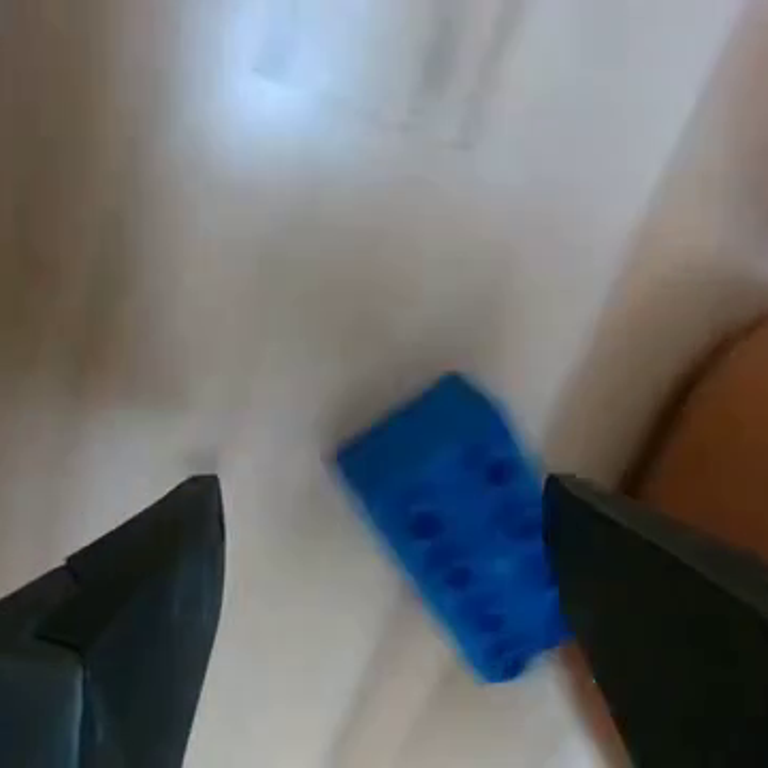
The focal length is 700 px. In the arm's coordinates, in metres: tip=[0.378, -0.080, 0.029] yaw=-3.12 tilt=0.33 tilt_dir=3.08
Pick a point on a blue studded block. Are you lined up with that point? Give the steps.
Blue studded block: pixel (453, 523)
Spot straight below the gripper: (329, 424)
Offset right in the picture ≈ 0.019 m
Offset up in the picture ≈ -0.014 m
Picture right, in the arm's axes = (cos(yaw), sin(yaw)) = (cos(-3.12), sin(-3.12)) = (-1.000, -0.022)
Picture up, in the arm's axes = (-sin(yaw), cos(yaw)) = (0.022, -1.000)
Move = offset right × picture right + offset up × picture up = 0.019 × (-1.000, -0.022) + (-0.014) × (0.022, -1.000) = (-0.019, 0.014) m
New position = tip + move = (0.378, -0.080) + (-0.019, 0.014) = (0.359, -0.066) m
Distance to move = √((-0.019)² + 0.014²) = 0.024 m
Lined up (within 0.02 m)? 0.024 ≥ 0.02, so no
